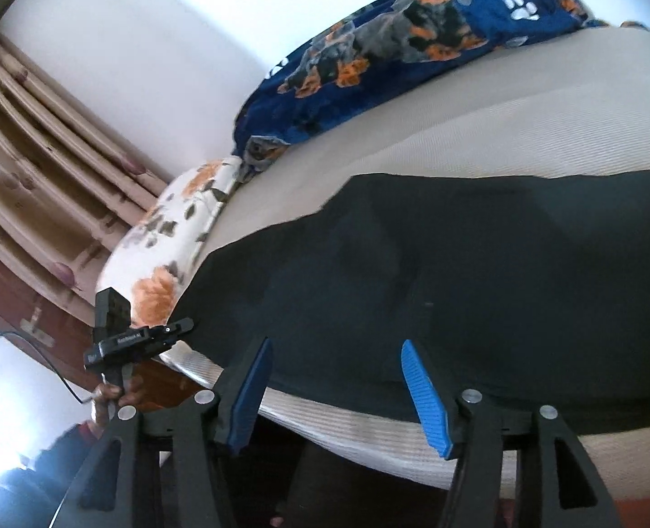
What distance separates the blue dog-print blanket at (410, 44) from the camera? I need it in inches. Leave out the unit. 13.4
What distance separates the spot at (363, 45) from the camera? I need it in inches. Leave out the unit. 15.3
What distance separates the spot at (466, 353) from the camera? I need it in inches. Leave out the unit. 5.7
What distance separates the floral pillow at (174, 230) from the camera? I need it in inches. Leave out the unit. 28.0
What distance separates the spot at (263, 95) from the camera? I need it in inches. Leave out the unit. 22.5
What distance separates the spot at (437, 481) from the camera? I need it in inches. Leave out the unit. 4.6
